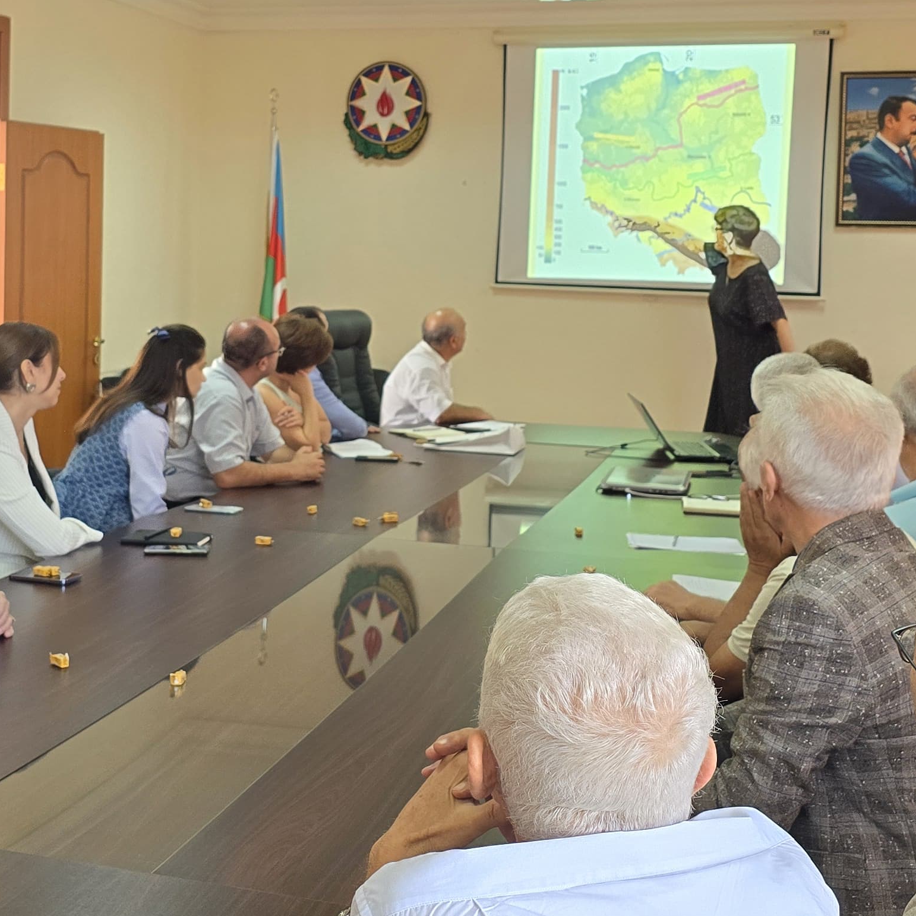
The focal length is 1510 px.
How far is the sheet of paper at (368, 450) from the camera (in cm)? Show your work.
Edges: (328, 448), (398, 454)
Actual size ≈ 27.2 cm
Apparent size = √((398 − 328)² + (454 − 448)²) = 70 px
Depth = focal length × actual size / apparent size = 1510 × 27.2 / 70 = 586.7 cm
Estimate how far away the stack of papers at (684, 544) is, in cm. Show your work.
Edges: (626, 541), (742, 546)
Actual size ≈ 31.5 cm
Apparent size = √((742 − 626)² + (546 − 541)²) = 116 px
Depth = focal length × actual size / apparent size = 1510 × 31.5 / 116 = 410.0 cm
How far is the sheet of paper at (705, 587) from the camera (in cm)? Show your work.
Edges: (670, 580), (738, 587)
Actual size ≈ 15.7 cm
Apparent size = √((738 − 670)² + (587 − 580)²) = 68 px
Depth = focal length × actual size / apparent size = 1510 × 15.7 / 68 = 348.6 cm
